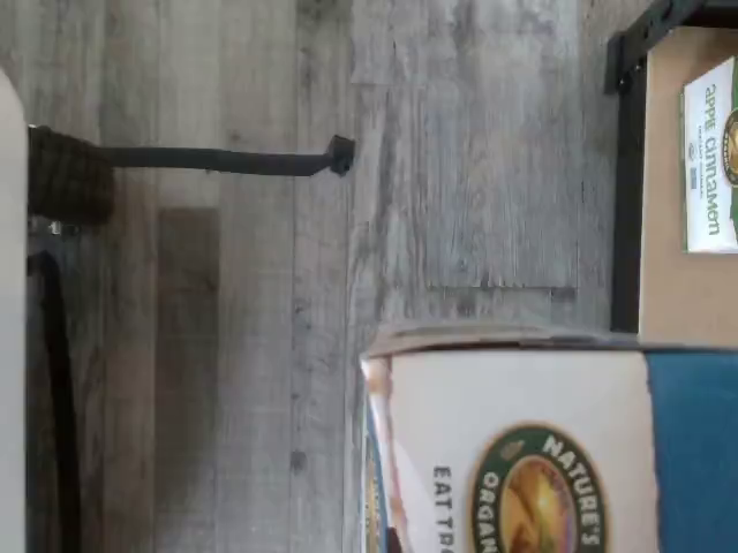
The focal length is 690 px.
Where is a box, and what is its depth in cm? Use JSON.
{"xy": [708, 97], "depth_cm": 48.5}
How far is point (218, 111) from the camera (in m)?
0.623
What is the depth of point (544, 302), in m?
0.612
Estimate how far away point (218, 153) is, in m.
0.623
